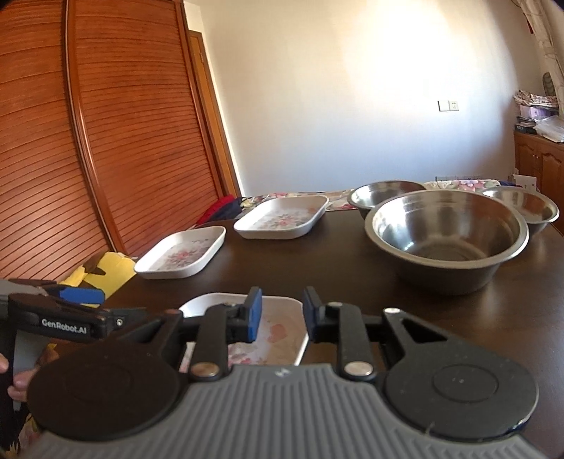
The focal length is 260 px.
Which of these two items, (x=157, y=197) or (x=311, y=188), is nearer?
(x=157, y=197)

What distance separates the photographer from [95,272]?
0.627 meters

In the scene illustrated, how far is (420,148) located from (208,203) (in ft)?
5.225

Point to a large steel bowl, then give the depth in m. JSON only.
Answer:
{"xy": [448, 240], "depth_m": 0.269}

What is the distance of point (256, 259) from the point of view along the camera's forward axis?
357mm

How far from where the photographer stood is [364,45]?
5.111 ft

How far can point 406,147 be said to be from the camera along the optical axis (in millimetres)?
1793

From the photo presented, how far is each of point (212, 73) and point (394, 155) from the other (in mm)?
1794

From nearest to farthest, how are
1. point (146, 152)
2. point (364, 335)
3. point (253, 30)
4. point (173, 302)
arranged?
point (364, 335) < point (173, 302) < point (146, 152) < point (253, 30)

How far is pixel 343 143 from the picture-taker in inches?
77.44

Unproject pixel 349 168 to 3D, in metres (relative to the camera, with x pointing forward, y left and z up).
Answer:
(2.035, -0.529, 0.511)

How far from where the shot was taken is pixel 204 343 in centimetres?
6.7

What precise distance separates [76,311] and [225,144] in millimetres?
2349

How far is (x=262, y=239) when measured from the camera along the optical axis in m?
0.415

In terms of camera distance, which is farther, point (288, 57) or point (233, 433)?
point (288, 57)

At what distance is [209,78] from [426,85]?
1.862m

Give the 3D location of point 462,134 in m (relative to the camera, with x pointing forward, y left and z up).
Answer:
(1.563, -1.369, 0.748)

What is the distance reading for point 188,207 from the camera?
1.174 m
